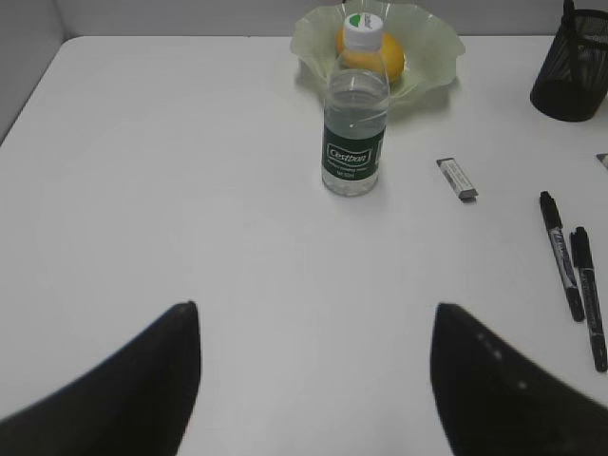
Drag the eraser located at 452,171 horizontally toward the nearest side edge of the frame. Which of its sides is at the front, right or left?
right
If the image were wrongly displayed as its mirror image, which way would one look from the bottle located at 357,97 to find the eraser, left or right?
left
